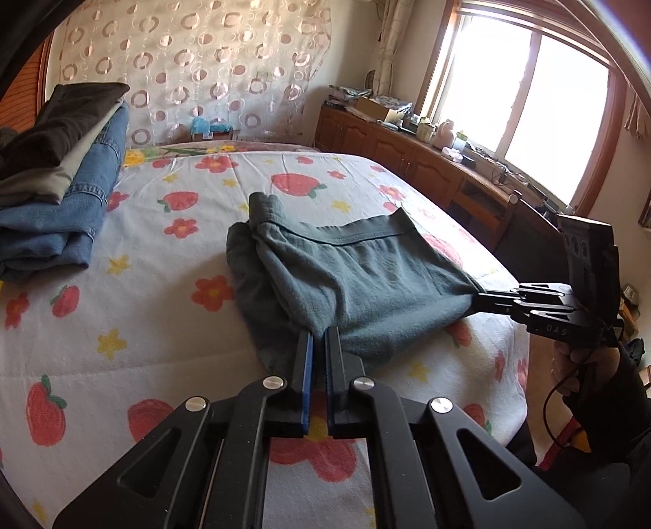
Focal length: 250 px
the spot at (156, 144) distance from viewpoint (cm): 142.9
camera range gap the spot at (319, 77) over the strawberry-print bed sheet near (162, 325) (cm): 148.2
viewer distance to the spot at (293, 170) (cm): 36.8
